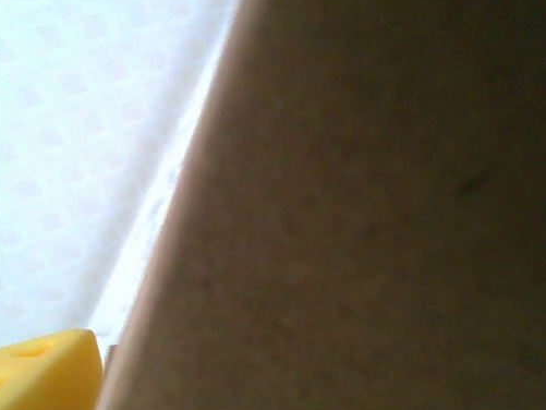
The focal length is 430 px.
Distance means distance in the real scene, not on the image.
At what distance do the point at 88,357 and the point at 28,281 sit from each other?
0.50 metres

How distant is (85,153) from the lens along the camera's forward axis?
1.595ft

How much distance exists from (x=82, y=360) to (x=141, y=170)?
1.545 ft

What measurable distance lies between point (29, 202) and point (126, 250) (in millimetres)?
122

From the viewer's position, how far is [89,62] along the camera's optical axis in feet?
1.49

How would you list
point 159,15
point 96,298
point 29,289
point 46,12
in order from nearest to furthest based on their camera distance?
point 46,12
point 159,15
point 29,289
point 96,298

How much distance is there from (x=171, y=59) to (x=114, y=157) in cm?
13.4

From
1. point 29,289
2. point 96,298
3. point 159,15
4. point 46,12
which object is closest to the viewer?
point 46,12

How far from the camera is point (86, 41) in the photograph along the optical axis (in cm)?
44.4

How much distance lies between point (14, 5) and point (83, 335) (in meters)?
0.43

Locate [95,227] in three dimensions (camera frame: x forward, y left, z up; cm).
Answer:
(52.7, 22.4, -2.8)

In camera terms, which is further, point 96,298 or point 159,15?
point 96,298

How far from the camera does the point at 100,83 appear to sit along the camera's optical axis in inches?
18.38

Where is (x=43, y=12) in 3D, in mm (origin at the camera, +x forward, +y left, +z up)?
(413, 227, 190)

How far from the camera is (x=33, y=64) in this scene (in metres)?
0.42

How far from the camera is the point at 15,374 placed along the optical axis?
0.222 feet

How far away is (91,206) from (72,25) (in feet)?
0.67

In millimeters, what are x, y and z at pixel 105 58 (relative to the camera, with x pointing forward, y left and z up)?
(460, 183, 159)

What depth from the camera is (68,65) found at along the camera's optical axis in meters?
0.44

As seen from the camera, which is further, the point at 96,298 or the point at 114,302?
the point at 96,298

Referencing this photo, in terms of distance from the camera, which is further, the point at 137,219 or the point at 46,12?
the point at 137,219

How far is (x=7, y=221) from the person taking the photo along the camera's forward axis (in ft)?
1.53

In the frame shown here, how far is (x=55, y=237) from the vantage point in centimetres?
50.4
